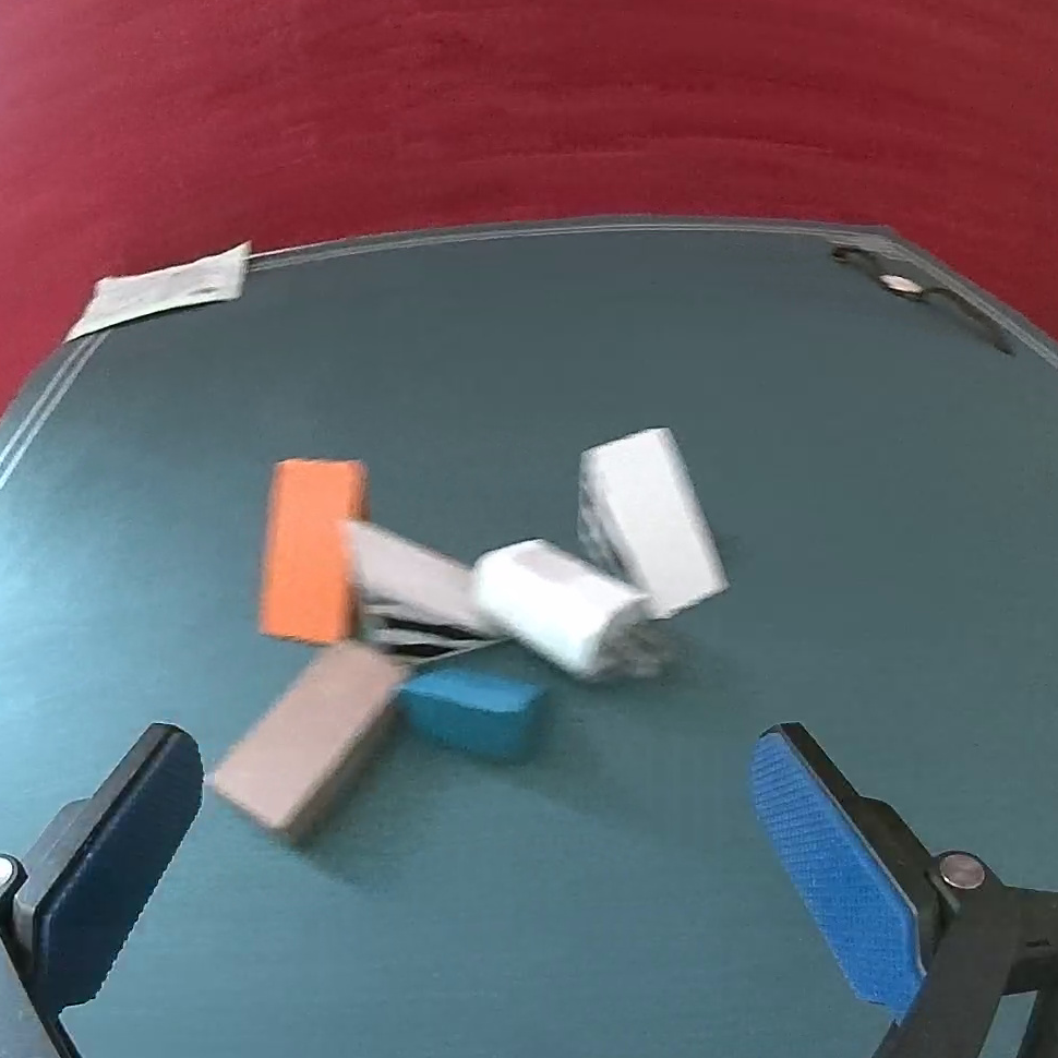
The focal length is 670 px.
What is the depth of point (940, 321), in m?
0.39
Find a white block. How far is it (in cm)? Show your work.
Position in the image: (637, 492)
Opposite edges: (616, 441), (681, 610)
Size in pixels = sqrt((681 - 616)**2 + (610 - 441)**2) = 181 px
True size ~ 6.0 cm
Depth = focal length * true size / size in pixels = 670 * 6.0 / 181 = 22.2 cm
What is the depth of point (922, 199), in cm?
54.7
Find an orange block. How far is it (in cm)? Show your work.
Position in the image: (303, 601)
Opposite edges: (303, 640), (322, 461)
Size in pixels = sqrt((322 - 303)**2 + (640 - 461)**2) = 180 px
True size ~ 5.9 cm
Depth = focal length * true size / size in pixels = 670 * 5.9 / 180 = 22.0 cm
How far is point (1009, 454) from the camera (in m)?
0.27
